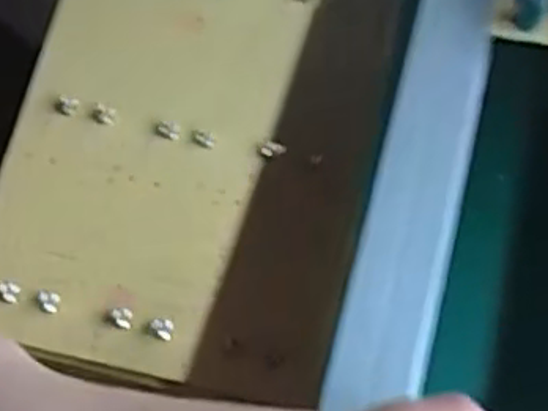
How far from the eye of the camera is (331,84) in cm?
32.0

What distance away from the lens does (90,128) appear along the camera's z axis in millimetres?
300

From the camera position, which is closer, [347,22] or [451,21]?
[451,21]

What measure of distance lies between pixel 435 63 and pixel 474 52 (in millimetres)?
16

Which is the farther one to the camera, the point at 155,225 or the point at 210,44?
the point at 210,44

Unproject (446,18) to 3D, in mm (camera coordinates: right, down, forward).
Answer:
(55, -60, 307)

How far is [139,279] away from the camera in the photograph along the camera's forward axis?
10.81 inches

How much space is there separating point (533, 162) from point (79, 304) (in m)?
0.188

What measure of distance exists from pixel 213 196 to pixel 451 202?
2.92 inches

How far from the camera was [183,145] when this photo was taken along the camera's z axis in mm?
303

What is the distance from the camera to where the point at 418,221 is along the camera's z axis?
0.265 meters

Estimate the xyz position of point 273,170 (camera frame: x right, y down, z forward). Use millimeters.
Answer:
(-1, -11, 304)

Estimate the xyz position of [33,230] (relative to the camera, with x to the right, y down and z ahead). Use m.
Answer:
(-0.074, 0.008, 0.275)

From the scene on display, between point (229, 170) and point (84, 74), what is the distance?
6.0cm

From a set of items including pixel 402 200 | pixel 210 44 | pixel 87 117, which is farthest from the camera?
pixel 210 44

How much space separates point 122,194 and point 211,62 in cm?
6.6

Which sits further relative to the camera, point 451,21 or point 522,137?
point 522,137

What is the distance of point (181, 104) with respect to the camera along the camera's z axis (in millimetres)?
310

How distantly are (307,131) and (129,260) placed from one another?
0.077 metres

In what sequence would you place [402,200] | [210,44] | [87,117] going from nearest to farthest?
1. [402,200]
2. [87,117]
3. [210,44]

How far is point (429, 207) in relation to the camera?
0.267 m

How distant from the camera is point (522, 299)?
360 millimetres

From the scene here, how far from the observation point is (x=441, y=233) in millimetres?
267
